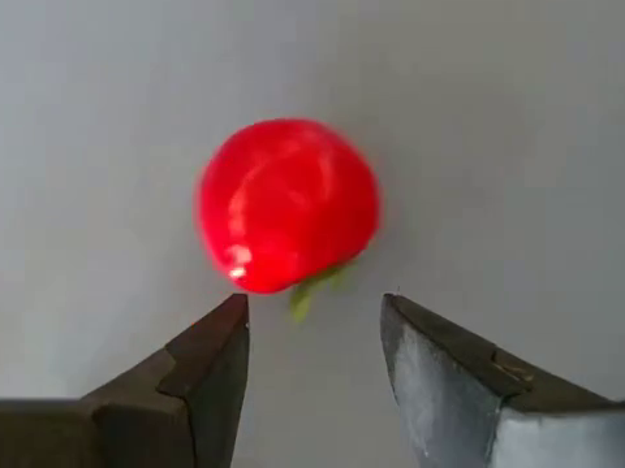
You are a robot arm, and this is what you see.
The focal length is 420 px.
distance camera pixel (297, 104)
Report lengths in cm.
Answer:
19.7
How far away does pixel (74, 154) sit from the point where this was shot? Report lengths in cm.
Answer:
19.6
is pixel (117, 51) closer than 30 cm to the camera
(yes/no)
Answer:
Yes.
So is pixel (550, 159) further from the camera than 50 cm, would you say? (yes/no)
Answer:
No.
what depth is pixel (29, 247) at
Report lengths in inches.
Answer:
7.7
